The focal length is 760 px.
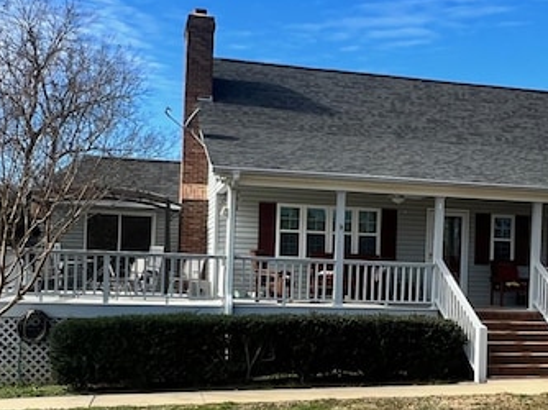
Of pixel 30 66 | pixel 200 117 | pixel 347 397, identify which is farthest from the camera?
pixel 200 117

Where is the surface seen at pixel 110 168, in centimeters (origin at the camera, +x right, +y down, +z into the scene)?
(-363, -81, 1777)

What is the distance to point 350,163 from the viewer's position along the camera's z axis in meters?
14.4

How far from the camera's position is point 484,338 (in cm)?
1179

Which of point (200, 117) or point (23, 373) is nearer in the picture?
point (23, 373)

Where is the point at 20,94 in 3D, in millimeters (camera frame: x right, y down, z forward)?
(-3698, -1615, 11895)

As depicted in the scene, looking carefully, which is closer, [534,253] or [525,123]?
[534,253]

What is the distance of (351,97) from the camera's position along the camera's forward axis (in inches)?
770

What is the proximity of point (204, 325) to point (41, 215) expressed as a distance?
2876 millimetres

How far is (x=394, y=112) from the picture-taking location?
19108 millimetres

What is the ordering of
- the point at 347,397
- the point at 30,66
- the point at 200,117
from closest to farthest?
the point at 347,397 → the point at 30,66 → the point at 200,117

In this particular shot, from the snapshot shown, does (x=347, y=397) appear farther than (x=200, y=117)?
No

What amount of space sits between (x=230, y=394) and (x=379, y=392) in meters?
2.13

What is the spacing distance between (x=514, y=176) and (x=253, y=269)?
5.38 m

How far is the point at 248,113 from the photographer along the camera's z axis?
59.7ft

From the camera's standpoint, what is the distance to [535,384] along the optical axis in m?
11.2

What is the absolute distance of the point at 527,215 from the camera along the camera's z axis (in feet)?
53.6

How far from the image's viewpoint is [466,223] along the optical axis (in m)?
16.2

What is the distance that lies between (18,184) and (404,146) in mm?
8172

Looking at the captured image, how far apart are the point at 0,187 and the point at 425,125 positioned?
34.3ft

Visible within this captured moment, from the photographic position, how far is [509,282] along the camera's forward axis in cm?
1537

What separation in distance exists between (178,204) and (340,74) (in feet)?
18.4

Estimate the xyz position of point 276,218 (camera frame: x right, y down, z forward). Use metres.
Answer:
(0.07, 0.29, 15.68)
